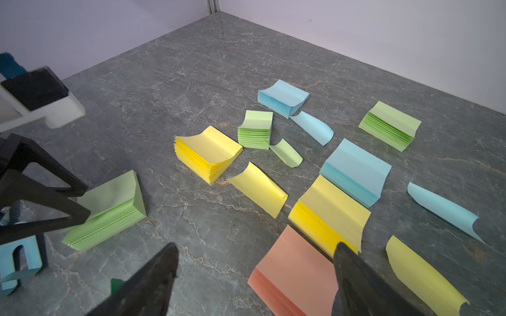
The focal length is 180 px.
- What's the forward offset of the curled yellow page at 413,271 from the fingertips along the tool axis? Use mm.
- Roughly 62 millimetres ahead of the tips.
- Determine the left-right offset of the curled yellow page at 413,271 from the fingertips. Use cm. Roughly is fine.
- Just about 18 centimetres to the right.
